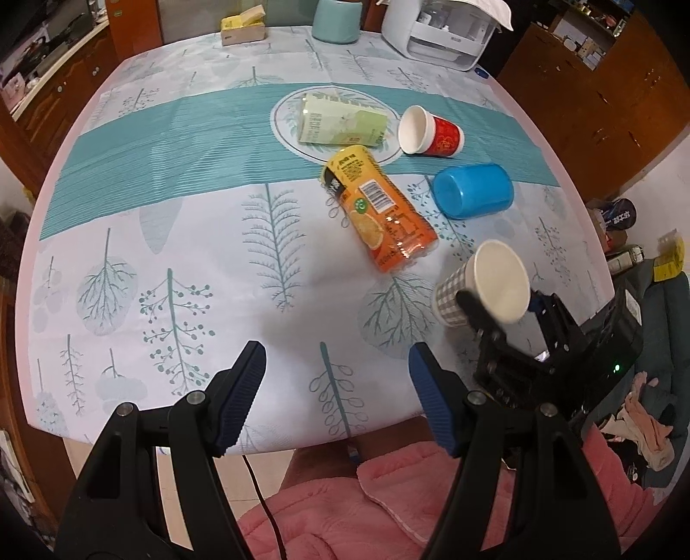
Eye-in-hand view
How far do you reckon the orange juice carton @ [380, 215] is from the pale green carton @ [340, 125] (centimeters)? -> That's roughly 13.8 centimeters.
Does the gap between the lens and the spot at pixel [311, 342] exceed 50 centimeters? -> No
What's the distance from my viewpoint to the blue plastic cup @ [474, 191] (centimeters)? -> Roughly 27.8 centimeters.
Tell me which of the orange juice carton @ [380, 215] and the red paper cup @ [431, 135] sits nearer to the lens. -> The orange juice carton, I think.
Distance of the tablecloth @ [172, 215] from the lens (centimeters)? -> I'd estimate 25.7 centimeters.
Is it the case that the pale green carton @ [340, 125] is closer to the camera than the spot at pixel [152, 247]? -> No
